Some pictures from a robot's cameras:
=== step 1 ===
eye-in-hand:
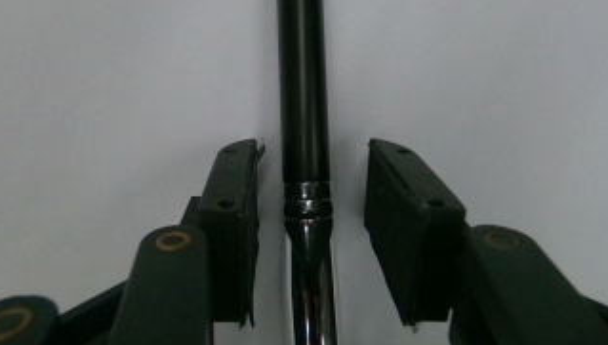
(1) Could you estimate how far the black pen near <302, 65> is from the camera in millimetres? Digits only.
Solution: 88
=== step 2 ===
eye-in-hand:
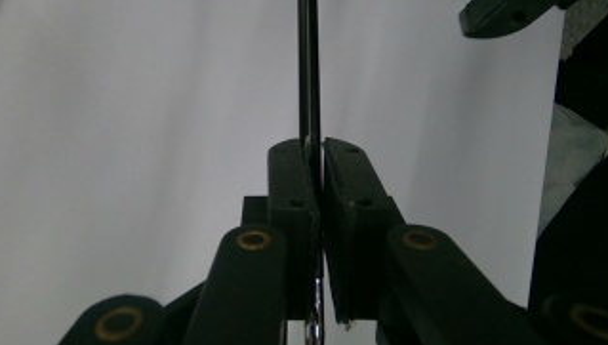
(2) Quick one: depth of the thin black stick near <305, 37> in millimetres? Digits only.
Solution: 104
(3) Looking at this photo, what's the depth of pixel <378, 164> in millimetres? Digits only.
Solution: 198
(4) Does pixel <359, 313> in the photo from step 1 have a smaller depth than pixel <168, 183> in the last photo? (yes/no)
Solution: Yes.
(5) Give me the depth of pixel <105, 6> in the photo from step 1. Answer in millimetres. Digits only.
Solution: 106
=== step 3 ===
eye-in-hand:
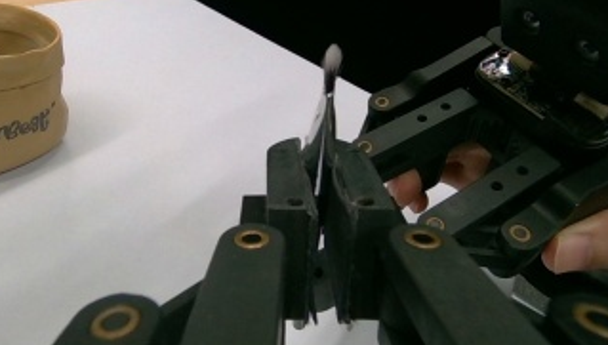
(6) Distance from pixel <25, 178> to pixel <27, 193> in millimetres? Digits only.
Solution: 13
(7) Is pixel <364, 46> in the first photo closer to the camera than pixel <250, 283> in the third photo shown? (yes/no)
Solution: No.
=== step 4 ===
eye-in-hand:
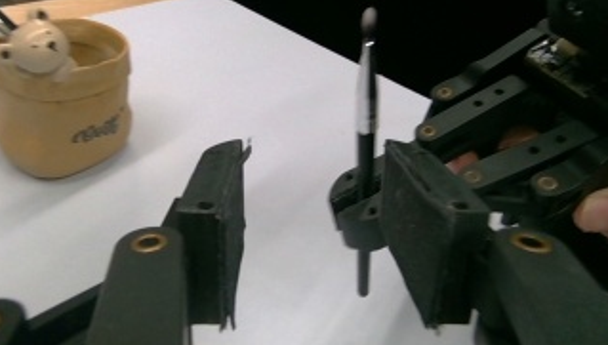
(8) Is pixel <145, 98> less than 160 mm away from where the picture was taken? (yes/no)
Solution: No.
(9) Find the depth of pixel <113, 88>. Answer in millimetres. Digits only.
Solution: 246
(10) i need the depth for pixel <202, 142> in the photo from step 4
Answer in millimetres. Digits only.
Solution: 321
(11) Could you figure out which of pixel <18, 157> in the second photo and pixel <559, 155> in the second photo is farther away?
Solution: pixel <559, 155> in the second photo
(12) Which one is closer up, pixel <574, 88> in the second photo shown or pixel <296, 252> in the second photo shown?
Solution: pixel <296, 252> in the second photo shown
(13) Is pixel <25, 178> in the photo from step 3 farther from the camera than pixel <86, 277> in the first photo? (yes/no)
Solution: Yes.
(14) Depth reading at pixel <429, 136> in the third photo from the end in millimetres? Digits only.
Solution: 203
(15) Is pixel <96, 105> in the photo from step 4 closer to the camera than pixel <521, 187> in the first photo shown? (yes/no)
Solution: No.
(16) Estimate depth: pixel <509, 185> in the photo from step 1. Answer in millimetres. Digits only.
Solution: 117
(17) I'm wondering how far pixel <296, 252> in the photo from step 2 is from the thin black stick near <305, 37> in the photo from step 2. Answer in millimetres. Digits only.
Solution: 58
